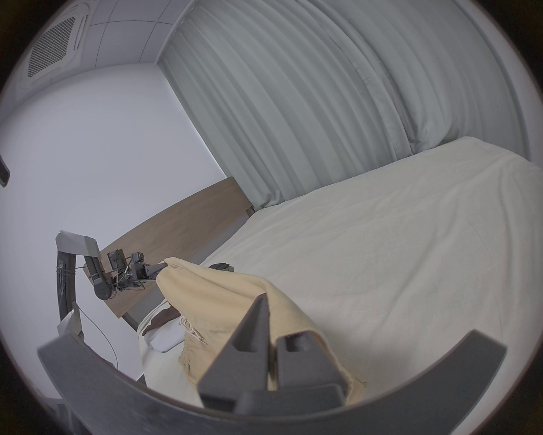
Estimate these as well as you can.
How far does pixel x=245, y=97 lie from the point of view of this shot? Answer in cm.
101.7cm.
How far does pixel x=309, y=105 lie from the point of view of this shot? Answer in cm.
86.6cm.
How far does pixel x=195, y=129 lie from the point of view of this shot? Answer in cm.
136.8cm.
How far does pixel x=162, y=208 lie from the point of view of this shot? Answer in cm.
101.9cm.
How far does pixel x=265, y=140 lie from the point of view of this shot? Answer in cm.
118.6cm.
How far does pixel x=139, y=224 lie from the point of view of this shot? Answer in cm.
81.4cm.
